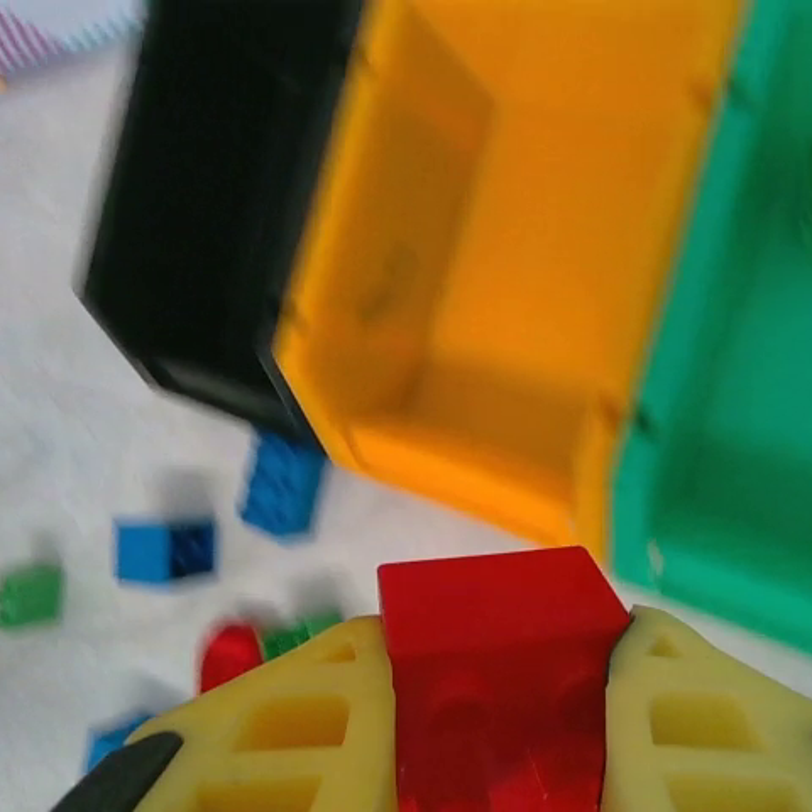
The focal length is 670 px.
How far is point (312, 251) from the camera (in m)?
0.223
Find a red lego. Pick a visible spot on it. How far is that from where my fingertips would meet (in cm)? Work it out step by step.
Where the fingertips would meet: pixel (496, 658), depth ≈ 9.3 cm
Red lego: pixel (494, 669), depth ≈ 7.6 cm
Forward = object depth - fingertip depth = 7.6 - 9.3 = -1.7 cm
Right of the fingertips ≈ -0.1 cm
Down from the fingertips ≈ -0.5 cm
Total distance = √(forward² + right² + down²) = √((-1.7)² + (-0.1)² + (-0.5)²) = 1.8 cm
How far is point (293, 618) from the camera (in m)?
0.321
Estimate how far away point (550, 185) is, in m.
0.273
